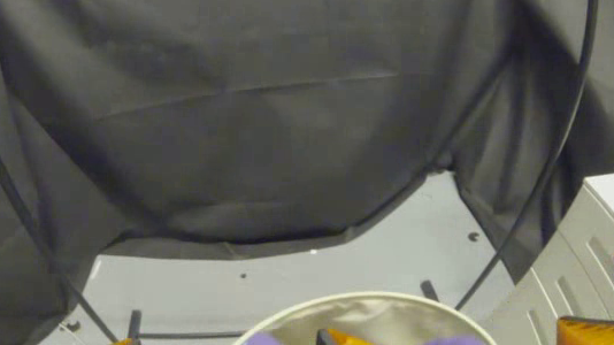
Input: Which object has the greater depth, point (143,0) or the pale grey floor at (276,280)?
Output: The pale grey floor at (276,280)
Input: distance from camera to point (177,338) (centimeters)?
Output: 104.6 centimeters
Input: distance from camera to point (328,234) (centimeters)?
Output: 147.9 centimeters
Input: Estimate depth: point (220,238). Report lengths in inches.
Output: 53.5 inches
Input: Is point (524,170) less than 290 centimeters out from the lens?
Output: Yes
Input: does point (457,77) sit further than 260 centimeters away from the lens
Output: No
